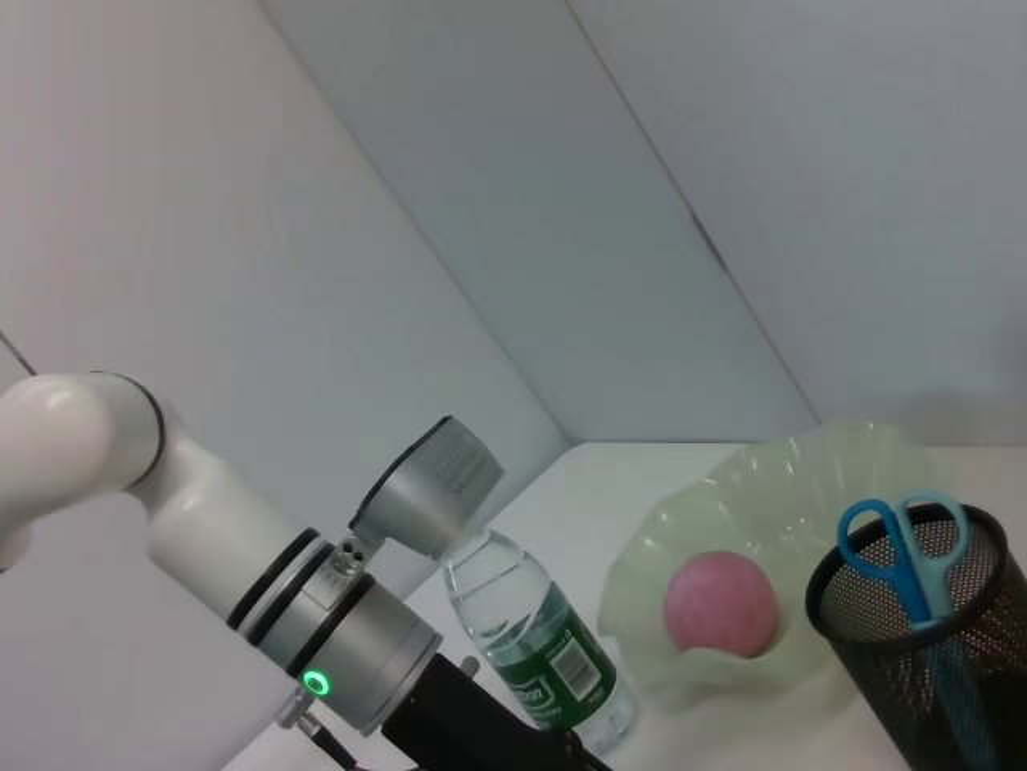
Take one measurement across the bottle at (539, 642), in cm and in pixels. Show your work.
Real size ~ 5.6 cm
Edge pixels: (499, 674), (577, 614)
Size in pixels = sqrt((577 - 499)**2 + (674 - 614)**2) = 98 px
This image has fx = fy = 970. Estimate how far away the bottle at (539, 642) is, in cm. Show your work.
Distance from the camera = focal length * real size / size in pixels = 970 * 5.6 / 98 = 55.4 cm
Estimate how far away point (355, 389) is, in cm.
97.9
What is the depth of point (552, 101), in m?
0.713
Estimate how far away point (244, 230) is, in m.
0.936
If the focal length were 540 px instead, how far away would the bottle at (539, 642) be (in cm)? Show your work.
Distance from the camera = focal length * real size / size in pixels = 540 * 5.6 / 98 = 30.9 cm
